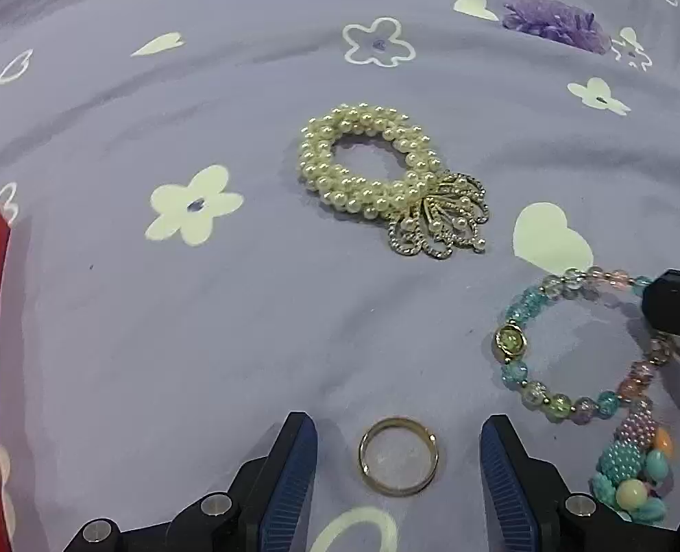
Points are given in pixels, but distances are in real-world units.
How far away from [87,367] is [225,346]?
0.179 feet

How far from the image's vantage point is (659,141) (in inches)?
7.63

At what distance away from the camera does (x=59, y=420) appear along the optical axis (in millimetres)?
119

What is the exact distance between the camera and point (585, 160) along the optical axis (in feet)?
0.597

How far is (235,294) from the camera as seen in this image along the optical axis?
0.144 metres

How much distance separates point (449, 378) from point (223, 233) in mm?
98

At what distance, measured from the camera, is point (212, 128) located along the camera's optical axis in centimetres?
19.1

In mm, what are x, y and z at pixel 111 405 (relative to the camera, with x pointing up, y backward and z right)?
(-40, -122, -78)

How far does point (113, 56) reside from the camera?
23.0cm

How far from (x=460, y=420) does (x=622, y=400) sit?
6.0 cm

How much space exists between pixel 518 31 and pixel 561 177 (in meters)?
0.156

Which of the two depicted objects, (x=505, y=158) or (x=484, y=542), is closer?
(x=484, y=542)

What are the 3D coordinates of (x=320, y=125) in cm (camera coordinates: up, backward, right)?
(6.4, -17.4, -1.0)

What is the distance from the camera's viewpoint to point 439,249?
0.154 meters

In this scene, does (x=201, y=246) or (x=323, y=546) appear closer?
(x=323, y=546)

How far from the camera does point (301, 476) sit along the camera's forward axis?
0.321 ft

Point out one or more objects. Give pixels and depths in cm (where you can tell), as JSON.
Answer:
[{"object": "silver ornament", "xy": [380, 175], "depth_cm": 17.0}, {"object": "gold ring", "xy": [398, 455]}, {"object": "purple fluffy hair tie", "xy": [554, 25]}, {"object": "beaded tassel", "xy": [636, 470], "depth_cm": 9.2}]
